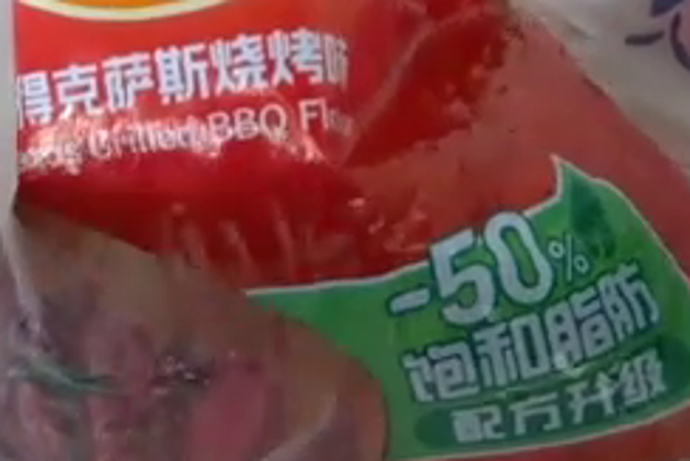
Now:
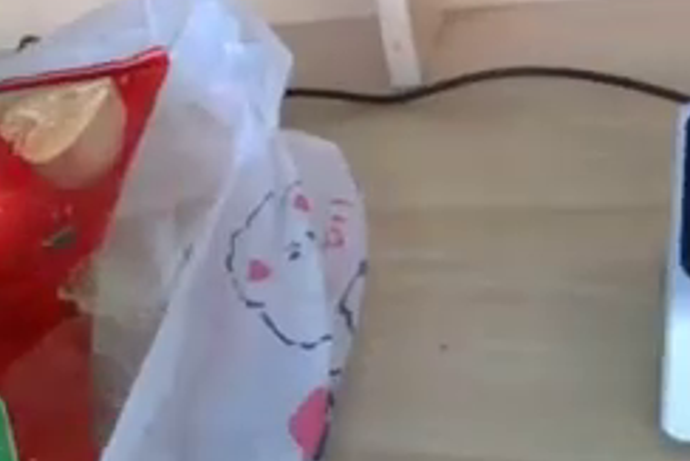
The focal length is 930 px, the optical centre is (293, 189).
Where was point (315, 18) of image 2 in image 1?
out of view
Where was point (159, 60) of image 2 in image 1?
out of view
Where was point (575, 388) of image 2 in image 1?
out of view
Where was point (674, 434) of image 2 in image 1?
out of view
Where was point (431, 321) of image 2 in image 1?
out of view
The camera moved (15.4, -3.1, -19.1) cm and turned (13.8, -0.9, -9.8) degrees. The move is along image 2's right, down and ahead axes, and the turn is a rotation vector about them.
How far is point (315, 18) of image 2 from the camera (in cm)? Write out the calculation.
In image 1: out of view, so can't triangulate
Estimated depth ≈ 65.5 cm
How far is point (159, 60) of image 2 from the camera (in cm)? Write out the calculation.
In image 1: out of view, so can't triangulate
Estimated depth ≈ 37.3 cm
